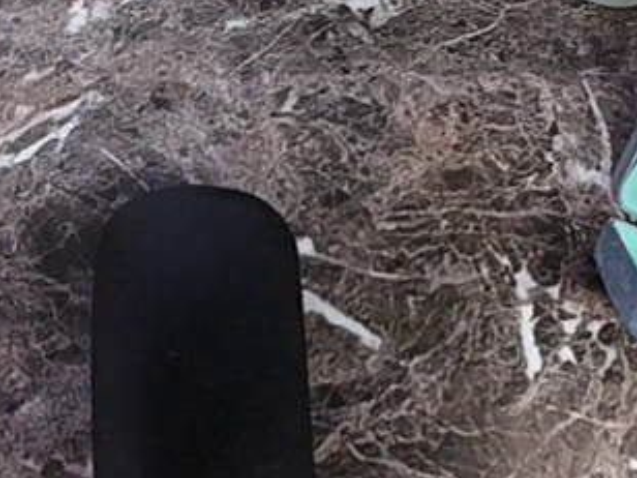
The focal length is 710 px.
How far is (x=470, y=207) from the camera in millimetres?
251

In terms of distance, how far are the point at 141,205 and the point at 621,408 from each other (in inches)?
6.90

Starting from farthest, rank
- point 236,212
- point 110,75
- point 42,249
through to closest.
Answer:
point 110,75, point 42,249, point 236,212

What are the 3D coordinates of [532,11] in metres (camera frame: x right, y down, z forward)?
(0.091, -0.099, 0.288)

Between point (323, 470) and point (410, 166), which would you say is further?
point (410, 166)

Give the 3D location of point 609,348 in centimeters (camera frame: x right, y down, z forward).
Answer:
(10.4, 4.0, 23.9)

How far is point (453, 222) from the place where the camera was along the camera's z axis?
0.814 ft

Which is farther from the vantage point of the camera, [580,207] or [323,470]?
[580,207]

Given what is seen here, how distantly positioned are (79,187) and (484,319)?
14.6 centimetres

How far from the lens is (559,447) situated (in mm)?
224

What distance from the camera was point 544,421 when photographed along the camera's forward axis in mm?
227

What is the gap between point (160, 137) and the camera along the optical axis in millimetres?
246

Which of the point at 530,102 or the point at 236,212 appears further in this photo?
the point at 530,102

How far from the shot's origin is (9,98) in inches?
9.61

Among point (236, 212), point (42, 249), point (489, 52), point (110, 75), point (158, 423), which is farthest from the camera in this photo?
point (489, 52)

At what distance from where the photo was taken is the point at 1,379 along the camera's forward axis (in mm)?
211

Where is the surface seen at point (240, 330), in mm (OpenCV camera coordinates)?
(-21, 24, 191)

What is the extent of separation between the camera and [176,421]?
176 mm

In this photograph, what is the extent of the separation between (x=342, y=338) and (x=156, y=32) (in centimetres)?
13.5

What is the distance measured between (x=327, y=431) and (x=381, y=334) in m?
0.04

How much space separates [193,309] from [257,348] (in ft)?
0.07

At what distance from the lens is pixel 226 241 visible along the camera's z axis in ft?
0.66

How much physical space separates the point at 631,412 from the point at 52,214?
0.21m
